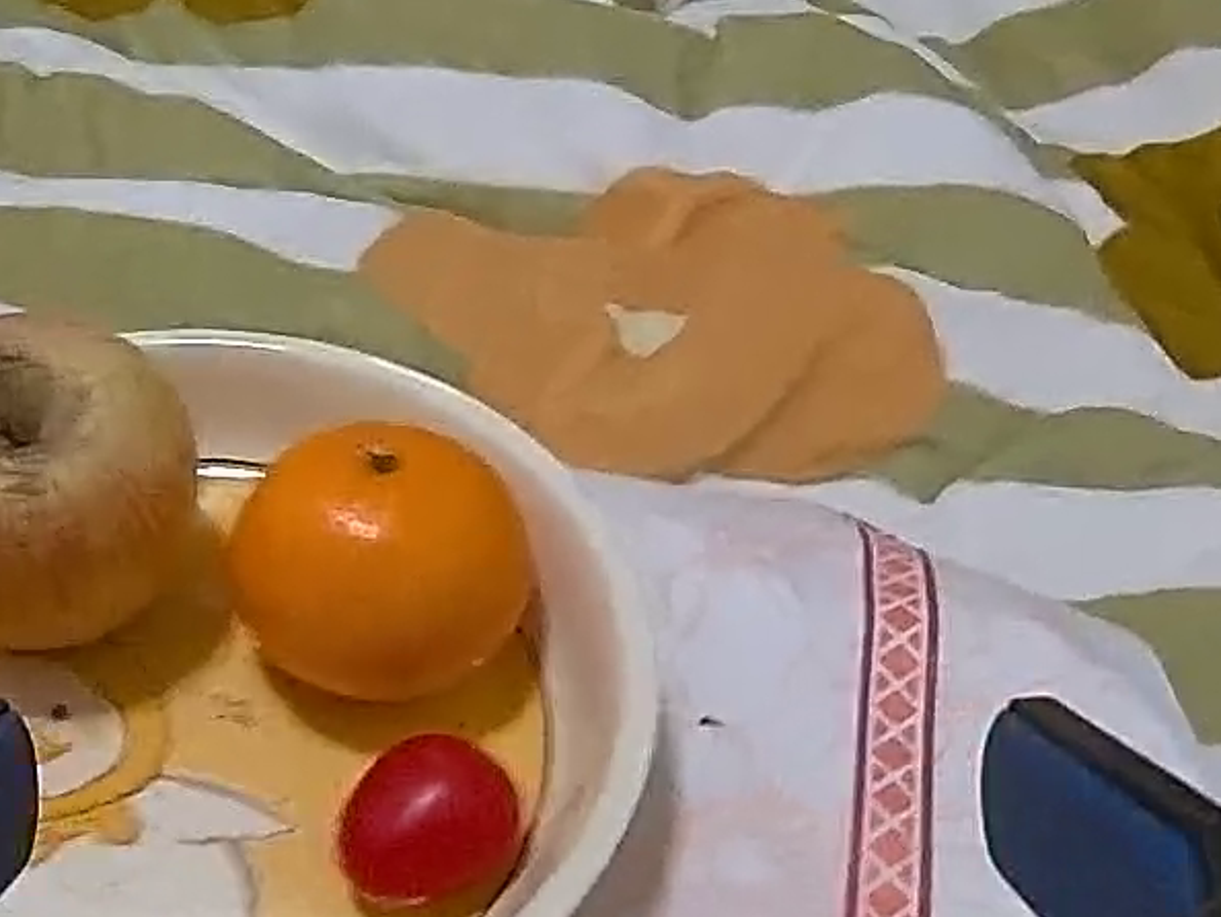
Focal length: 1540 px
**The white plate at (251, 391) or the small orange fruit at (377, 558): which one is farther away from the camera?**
The farther one is the white plate.

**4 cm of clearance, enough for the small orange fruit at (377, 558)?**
No.

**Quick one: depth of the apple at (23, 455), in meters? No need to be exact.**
Approximately 0.29 m.

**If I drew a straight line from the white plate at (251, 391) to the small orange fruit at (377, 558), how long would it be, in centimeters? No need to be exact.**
About 8 cm apart.

